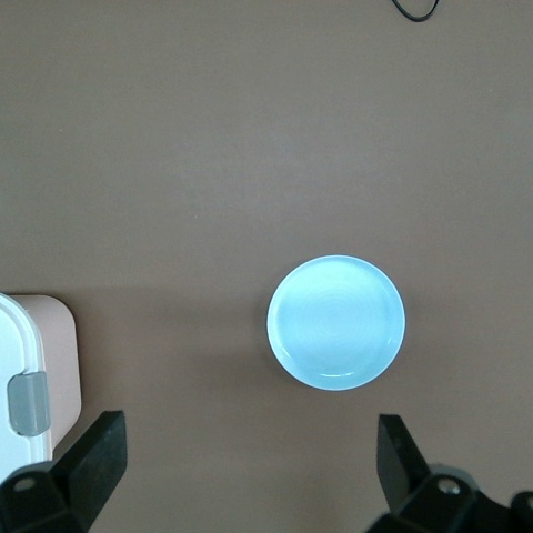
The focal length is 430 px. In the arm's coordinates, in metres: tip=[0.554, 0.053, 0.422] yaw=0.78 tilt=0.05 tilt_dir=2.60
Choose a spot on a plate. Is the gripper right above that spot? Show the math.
Plate: pixel (338, 313)
Where the gripper would land: (277, 292)
Error right in the image ≈ 0.082 m
Error up in the image ≈ -0.032 m
Image right, in the arm's axes = (cos(yaw), sin(yaw)) = (cos(0.78), sin(0.78)) = (0.711, 0.703)
Image up, in the arm's axes = (-sin(yaw), cos(yaw)) = (-0.703, 0.711)
Move = error right × image right + error up × image up = 0.082 × (0.711, 0.703) + (-0.032) × (-0.703, 0.711) = (0.081, 0.035) m
Goal = tip + move = (0.554, 0.053) + (0.081, 0.035) = (0.635, 0.088) m
Length of the move = √(0.081² + 0.035²) = 0.088 m
Lined up (within 0.02 m)? 0.088 ≥ 0.02, so no
